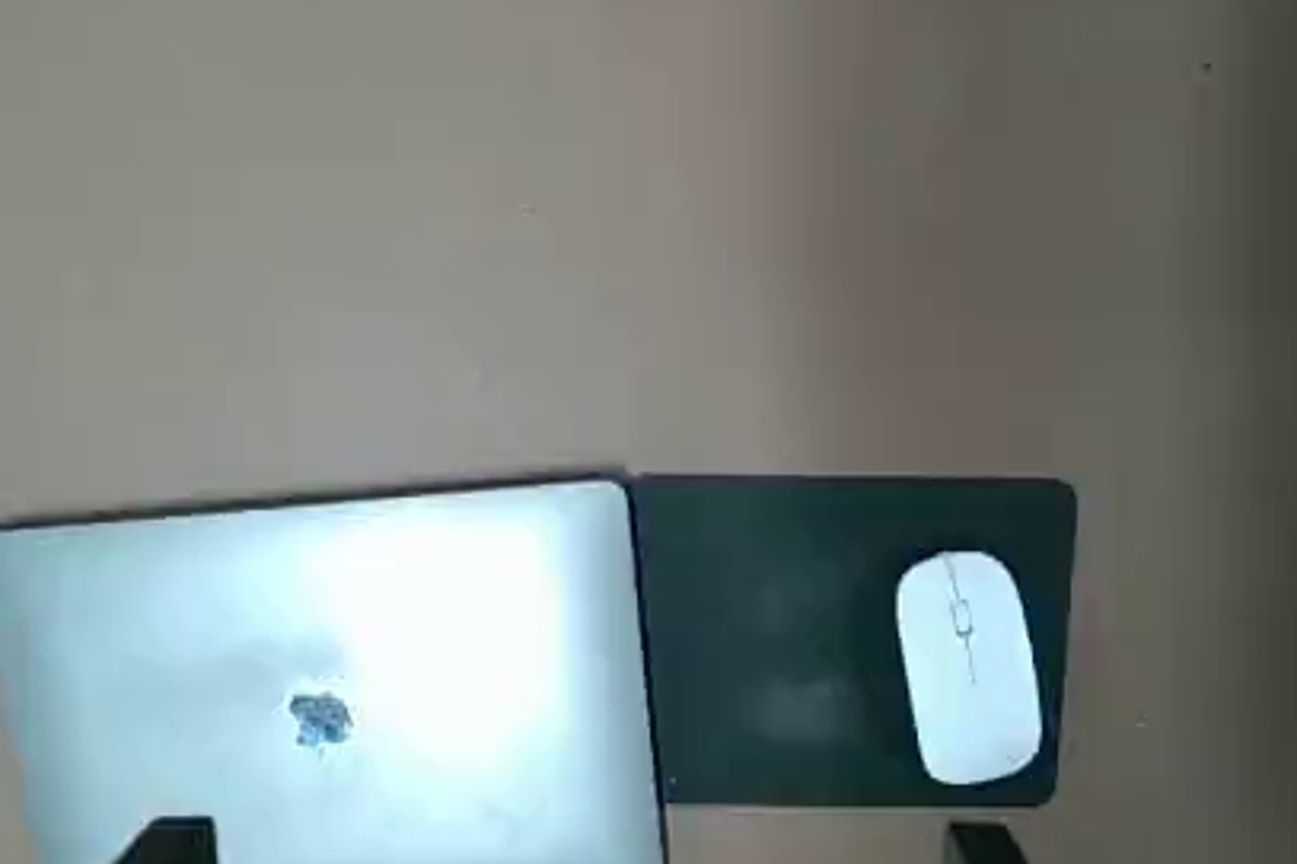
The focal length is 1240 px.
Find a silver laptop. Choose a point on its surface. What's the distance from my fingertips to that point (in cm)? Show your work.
Where the fingertips would meet: at (590, 840), depth ≈ 15.6 cm
Silver laptop: at (399, 699), depth ≈ 57.7 cm
Forward = object depth - fingertip depth = 57.7 - 15.6 = 42.1 cm
Right of the fingertips ≈ -11.1 cm
Down from the fingertips ≈ 7.1 cm
Straight-line distance = √(forward² + right² + down²) = √(42.1² + (-11.1)² + 7.1²) = 44.1 cm
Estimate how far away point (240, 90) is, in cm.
53.7
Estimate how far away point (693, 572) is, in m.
0.574
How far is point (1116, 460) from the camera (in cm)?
56.4
